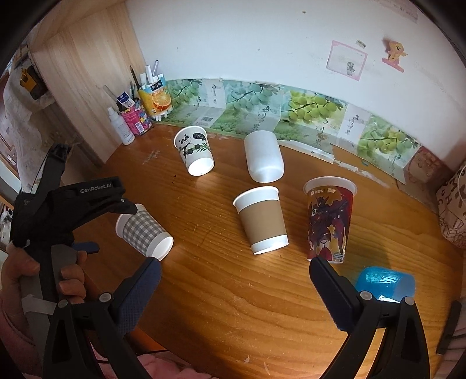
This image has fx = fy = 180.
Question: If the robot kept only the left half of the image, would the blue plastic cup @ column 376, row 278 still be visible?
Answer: no

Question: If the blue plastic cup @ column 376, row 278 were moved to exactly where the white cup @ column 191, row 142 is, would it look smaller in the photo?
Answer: yes

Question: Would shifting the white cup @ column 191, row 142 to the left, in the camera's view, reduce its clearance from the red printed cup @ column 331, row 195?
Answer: no

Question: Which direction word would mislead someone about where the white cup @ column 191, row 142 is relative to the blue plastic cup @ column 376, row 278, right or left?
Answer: right

